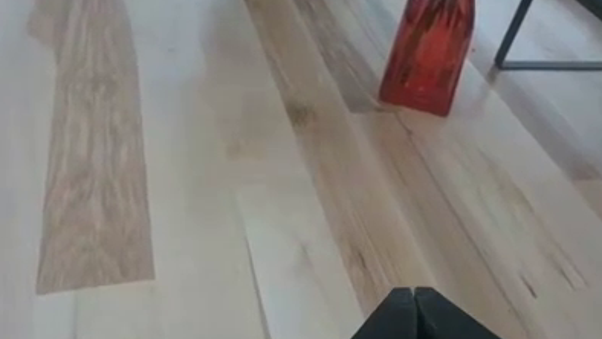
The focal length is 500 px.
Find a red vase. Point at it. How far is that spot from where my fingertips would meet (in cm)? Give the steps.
Where the fingertips would meet: pixel (413, 305), depth ~ 10.9 cm
Red vase: pixel (433, 37), depth ~ 32.2 cm
Ahead = object depth - fingertip depth = 32.2 - 10.9 = 21.3 cm
Right of the fingertips ~ 3.3 cm
Down from the fingertips ~ -13.8 cm
Distance = sqrt(ahead**2 + right**2 + down**2) = sqrt(21.3**2 + 3.3**2 + (-13.8)**2) = 25.6 cm
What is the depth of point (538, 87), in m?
0.419
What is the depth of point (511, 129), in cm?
36.6
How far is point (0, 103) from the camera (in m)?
0.275
